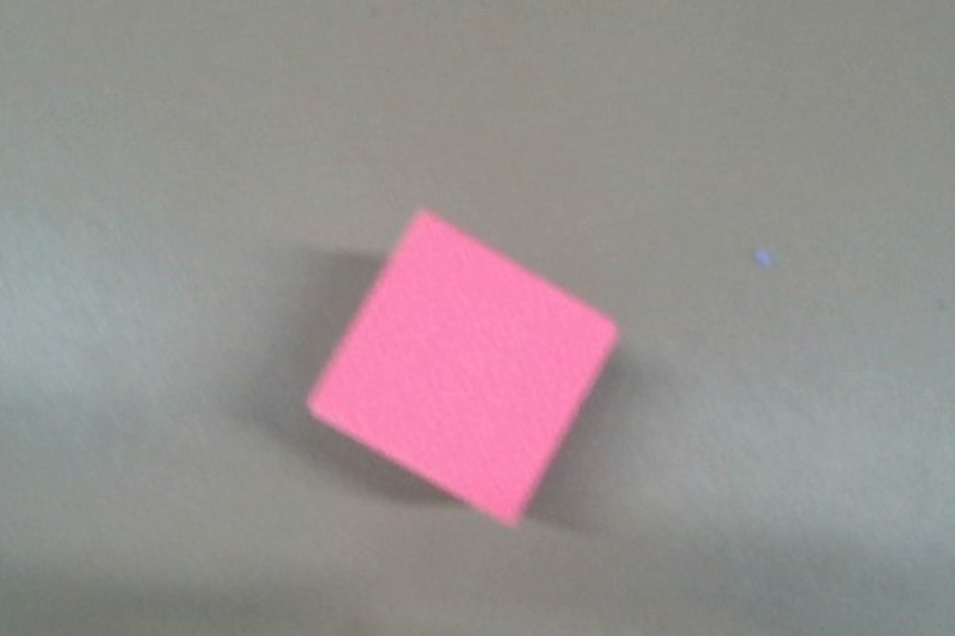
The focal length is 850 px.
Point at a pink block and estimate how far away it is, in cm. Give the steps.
Position in the image: (463, 371)
Edge pixels: (361, 308), (570, 426)
Apparent span = √((570 - 361)² + (426 - 308)²) = 240 px
Actual span ≈ 6.1 cm
Depth = focal length · actual span / apparent span = 850 · 6.1 / 240 = 21.6 cm
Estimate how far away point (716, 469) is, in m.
0.280
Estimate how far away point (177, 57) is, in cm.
27.4
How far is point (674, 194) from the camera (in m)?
0.284
